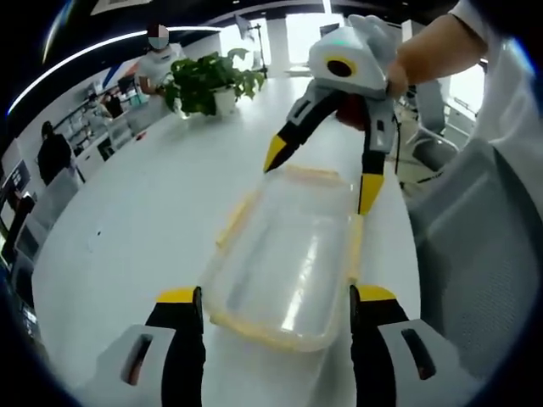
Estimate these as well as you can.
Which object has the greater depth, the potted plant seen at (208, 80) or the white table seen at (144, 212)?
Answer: The potted plant.
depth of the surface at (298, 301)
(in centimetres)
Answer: 16.7 cm.
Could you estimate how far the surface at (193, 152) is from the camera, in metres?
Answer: 0.435 m.
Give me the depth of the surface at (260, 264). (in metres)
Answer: 0.199 m.
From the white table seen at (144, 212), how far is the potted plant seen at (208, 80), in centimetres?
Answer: 45.0 cm.
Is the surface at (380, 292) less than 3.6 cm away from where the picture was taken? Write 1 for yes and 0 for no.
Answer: 0
